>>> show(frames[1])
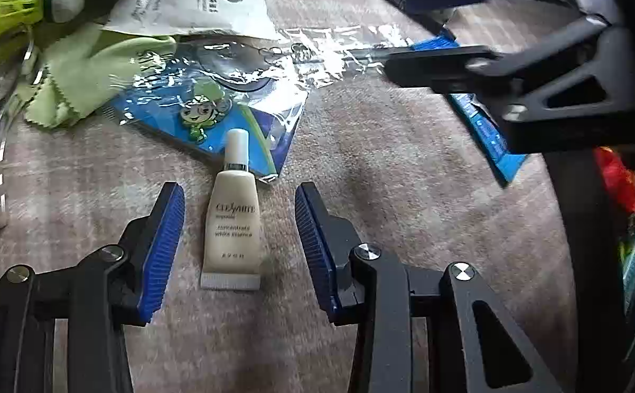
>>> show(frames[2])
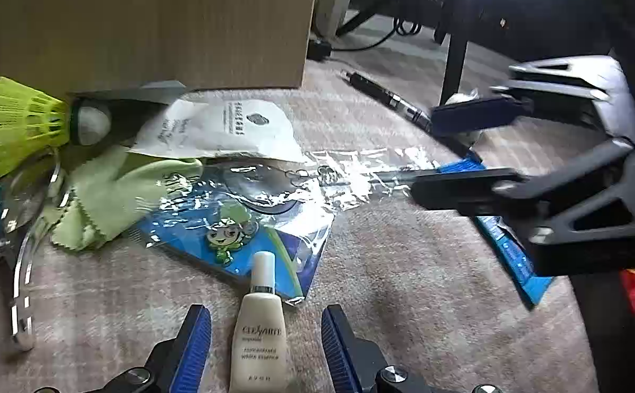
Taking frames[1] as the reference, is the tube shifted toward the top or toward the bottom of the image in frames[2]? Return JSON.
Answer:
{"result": "toward the bottom"}
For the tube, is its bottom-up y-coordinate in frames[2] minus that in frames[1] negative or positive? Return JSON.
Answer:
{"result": "negative"}
